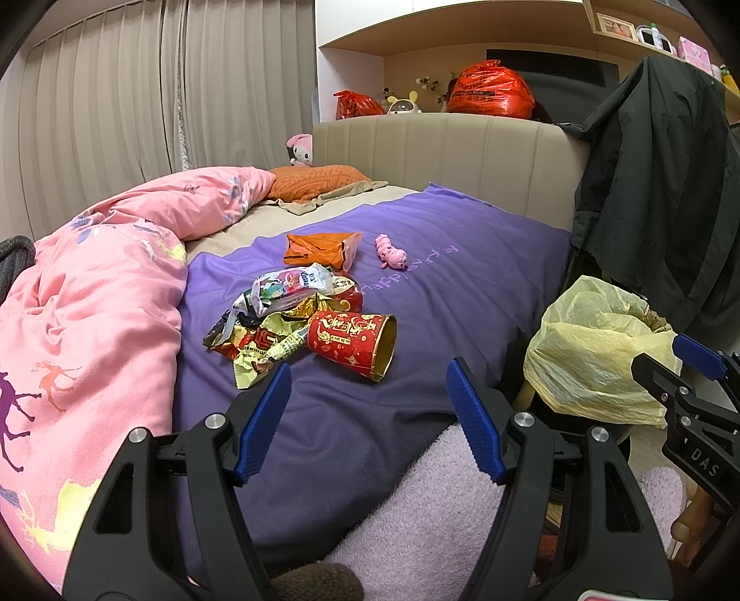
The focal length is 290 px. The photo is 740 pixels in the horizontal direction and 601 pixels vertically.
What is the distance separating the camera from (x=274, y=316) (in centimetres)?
33.7

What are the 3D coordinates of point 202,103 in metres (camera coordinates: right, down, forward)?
(-1.198, -1.415, 1.463)

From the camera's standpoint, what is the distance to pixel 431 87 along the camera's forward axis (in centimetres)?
137.8

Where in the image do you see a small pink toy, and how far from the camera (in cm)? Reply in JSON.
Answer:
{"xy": [391, 252], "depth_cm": 52.4}

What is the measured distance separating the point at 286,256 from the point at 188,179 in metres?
0.549

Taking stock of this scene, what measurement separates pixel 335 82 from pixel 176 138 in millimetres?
1173

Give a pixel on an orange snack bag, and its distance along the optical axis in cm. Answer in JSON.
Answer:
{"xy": [322, 248], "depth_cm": 53.1}

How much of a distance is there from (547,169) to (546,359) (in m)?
0.725

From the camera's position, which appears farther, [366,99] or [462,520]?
[366,99]

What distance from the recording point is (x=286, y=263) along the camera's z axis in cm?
52.0

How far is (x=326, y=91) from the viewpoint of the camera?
1.420 meters

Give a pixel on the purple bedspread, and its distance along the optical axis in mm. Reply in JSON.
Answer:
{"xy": [416, 296], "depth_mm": 439}

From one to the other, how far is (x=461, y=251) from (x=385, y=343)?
1.150ft

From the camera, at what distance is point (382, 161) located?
1196 millimetres

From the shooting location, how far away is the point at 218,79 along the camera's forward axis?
4.753 feet

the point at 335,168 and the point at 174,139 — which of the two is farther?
the point at 174,139

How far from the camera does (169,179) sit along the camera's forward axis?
703mm

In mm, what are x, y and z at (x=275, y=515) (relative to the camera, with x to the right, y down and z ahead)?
(-76, 184, 176)

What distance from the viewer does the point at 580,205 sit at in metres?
0.600
